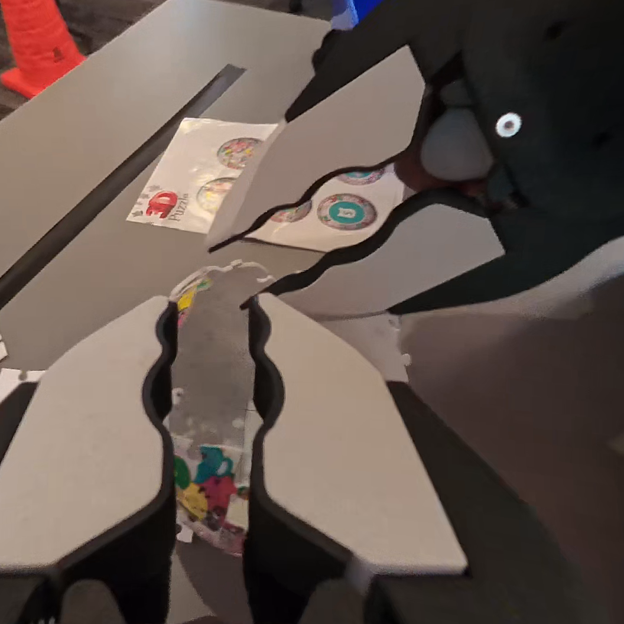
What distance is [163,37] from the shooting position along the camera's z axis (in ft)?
1.814

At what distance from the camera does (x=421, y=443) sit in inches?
3.33

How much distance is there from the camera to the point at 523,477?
27.7cm

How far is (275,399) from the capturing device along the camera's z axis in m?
0.091

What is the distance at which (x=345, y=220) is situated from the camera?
0.386 meters

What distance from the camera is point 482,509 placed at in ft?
0.244

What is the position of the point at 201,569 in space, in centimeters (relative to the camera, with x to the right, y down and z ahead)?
(-5.7, 13.0, 22.4)

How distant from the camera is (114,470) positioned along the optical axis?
6.9 centimetres

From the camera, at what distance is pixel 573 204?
154 millimetres

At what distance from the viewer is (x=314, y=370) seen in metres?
0.098
